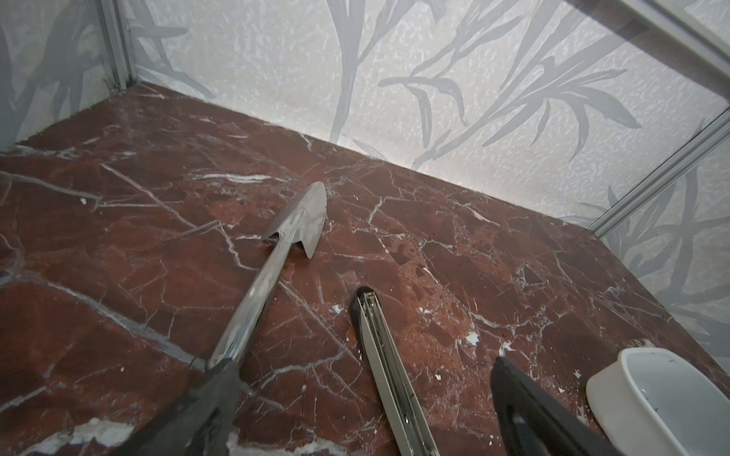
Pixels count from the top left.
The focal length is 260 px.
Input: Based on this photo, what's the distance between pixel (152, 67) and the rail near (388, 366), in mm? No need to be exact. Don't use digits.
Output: six hundred eighteen millimetres
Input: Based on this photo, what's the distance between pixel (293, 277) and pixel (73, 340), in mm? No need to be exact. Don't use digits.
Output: one hundred sixty-nine millimetres
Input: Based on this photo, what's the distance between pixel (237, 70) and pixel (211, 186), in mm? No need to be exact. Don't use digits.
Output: two hundred seventy-two millimetres
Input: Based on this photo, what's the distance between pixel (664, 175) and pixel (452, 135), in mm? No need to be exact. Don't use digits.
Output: five hundred sixty-five millimetres
